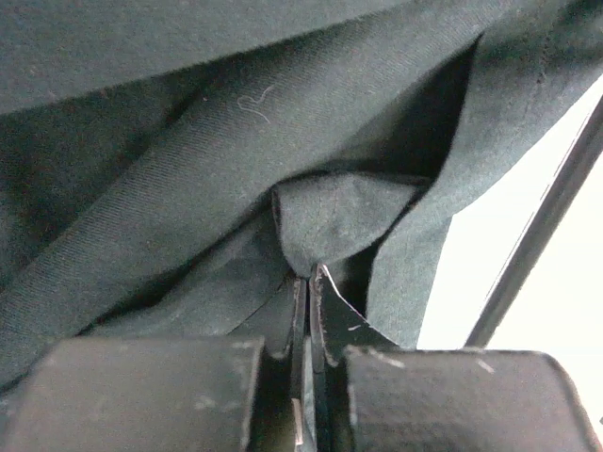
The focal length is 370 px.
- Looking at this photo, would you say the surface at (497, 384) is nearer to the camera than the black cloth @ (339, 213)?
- Yes.
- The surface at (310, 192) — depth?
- 11.8 centimetres.
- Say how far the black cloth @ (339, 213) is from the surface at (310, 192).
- 1.4 centimetres.
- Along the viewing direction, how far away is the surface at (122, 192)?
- 8.9 centimetres.
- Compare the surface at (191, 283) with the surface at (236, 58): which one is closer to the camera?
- The surface at (236, 58).
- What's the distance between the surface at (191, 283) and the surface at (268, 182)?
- 4.3 centimetres.
